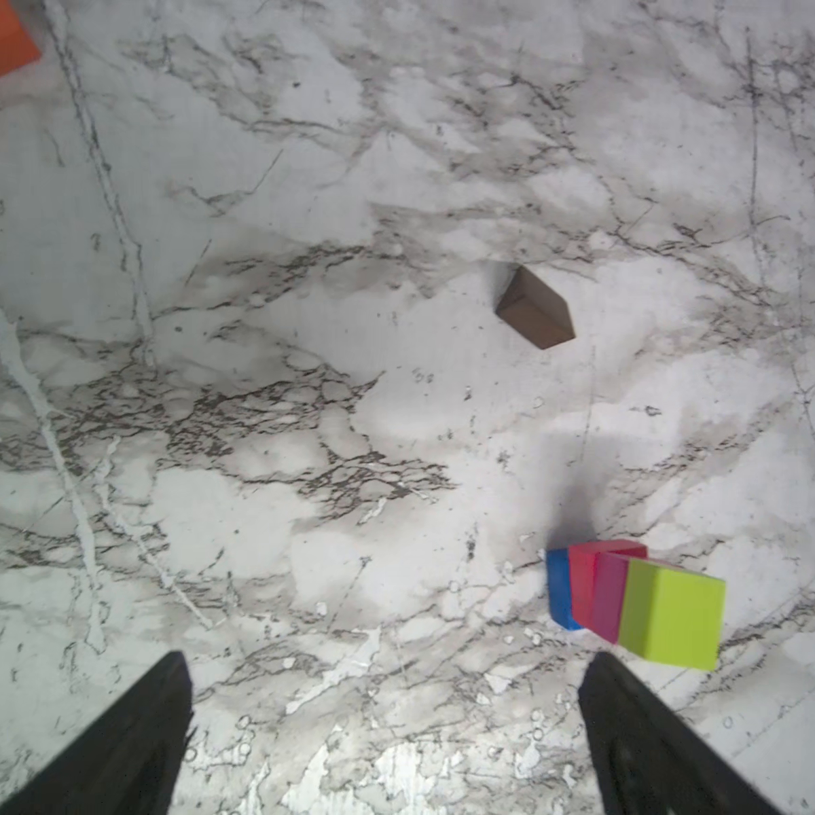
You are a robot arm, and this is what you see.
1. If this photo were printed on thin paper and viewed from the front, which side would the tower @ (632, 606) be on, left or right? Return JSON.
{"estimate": "right"}
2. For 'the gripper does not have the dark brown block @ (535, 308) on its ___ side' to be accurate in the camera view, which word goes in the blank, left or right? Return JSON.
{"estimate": "left"}
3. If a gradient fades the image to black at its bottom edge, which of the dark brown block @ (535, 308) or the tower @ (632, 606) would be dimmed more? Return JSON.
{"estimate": "the tower"}
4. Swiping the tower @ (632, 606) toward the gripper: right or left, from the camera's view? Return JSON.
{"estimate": "left"}
